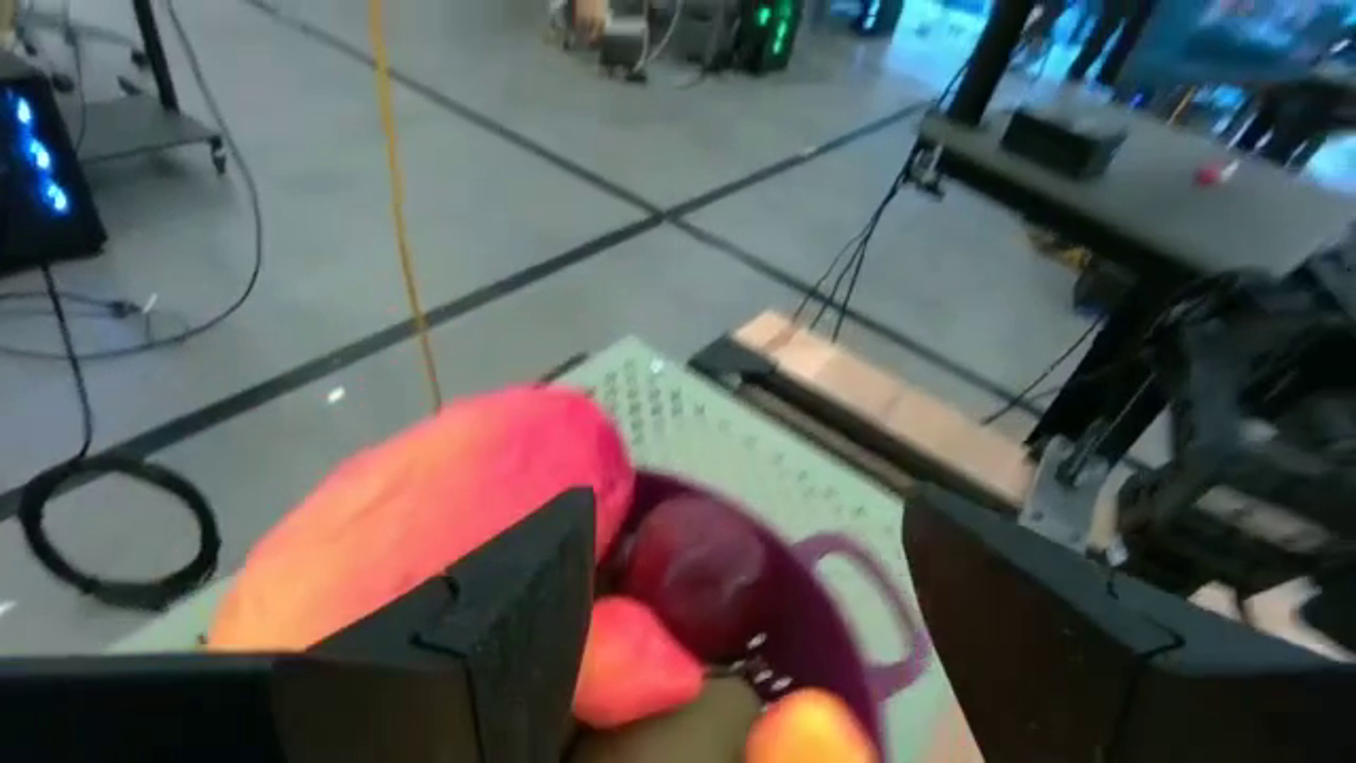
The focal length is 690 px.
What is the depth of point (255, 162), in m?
2.51
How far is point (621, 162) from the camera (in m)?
3.09
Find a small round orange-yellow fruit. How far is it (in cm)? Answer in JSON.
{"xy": [808, 730], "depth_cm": 16.3}
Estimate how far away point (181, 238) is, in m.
2.09
